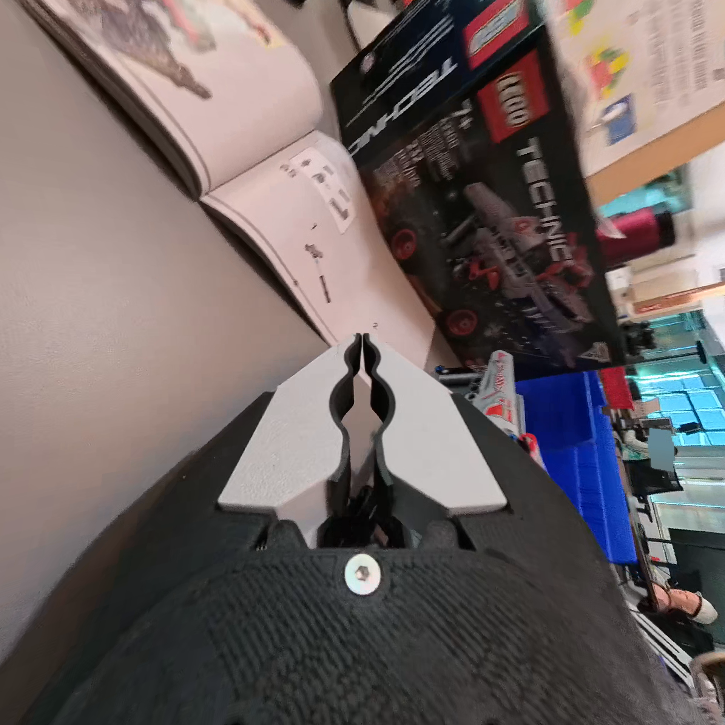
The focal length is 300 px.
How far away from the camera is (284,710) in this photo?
37 mm

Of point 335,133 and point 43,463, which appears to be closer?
point 43,463

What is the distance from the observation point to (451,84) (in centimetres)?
18.1

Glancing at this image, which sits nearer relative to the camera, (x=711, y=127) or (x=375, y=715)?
(x=375, y=715)

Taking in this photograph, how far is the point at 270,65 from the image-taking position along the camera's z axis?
170 millimetres

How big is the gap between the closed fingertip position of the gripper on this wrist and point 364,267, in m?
0.10

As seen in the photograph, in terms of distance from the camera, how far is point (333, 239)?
0.665 ft

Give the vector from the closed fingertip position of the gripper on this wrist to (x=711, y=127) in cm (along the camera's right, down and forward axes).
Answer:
(30.8, -19.3, 11.6)

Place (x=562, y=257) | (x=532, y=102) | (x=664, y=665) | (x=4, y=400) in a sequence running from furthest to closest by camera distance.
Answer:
(x=664, y=665)
(x=562, y=257)
(x=532, y=102)
(x=4, y=400)

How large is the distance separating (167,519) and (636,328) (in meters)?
2.57

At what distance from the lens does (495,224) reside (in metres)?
0.22

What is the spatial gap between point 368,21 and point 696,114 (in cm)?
32.5

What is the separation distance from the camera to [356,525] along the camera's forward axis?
16.4 centimetres

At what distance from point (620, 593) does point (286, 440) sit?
7.1cm

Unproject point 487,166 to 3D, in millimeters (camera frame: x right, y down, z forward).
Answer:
(82, -128, 199)

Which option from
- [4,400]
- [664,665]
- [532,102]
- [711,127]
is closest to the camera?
[4,400]

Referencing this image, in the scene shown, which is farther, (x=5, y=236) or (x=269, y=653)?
(x=5, y=236)

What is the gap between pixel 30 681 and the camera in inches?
3.15

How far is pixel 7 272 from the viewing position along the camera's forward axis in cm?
9.2

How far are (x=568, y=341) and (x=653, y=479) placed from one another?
421.1 centimetres

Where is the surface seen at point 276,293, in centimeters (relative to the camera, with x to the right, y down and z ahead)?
(-4.7, -3.7, 16.6)

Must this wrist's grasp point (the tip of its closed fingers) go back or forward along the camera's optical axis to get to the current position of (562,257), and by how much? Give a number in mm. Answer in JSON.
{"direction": "forward", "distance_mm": 72}

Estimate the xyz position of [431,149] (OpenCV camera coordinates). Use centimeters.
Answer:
(4.6, -14.2, 20.2)

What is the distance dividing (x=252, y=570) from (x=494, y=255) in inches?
10.02

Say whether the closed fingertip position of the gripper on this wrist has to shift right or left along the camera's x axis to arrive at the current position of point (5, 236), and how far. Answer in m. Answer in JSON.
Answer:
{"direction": "left", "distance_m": 0.109}

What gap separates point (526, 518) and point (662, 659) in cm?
110.2

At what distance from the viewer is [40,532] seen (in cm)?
8.7
